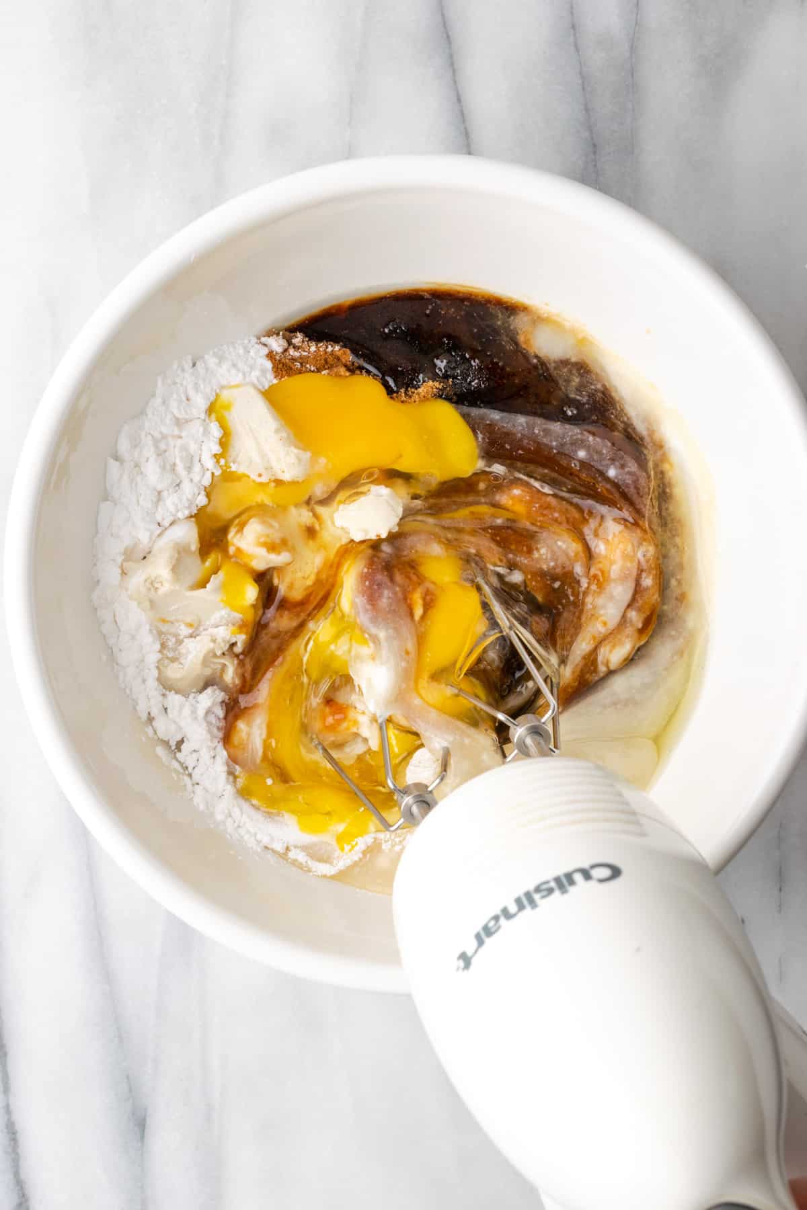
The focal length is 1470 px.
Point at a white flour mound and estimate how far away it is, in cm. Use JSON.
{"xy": [132, 529], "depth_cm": 53.2}
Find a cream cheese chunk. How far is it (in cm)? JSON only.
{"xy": [260, 438], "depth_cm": 53.6}
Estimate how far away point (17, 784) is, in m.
0.608
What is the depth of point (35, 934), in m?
0.616
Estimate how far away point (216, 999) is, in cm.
61.2
